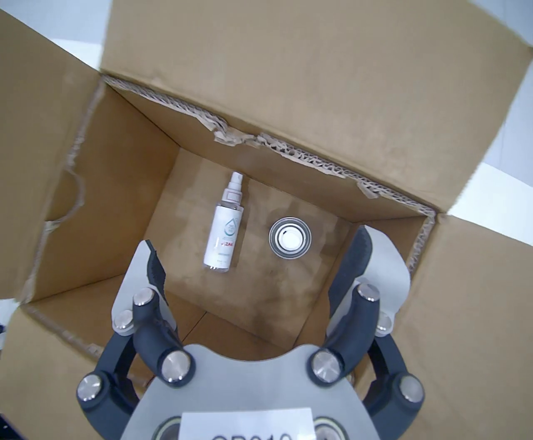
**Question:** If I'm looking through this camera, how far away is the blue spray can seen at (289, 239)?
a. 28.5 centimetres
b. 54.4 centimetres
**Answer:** a

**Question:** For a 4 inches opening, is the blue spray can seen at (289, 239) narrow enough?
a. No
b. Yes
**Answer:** b

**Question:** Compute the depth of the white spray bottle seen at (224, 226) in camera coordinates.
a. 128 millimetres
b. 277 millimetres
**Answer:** b

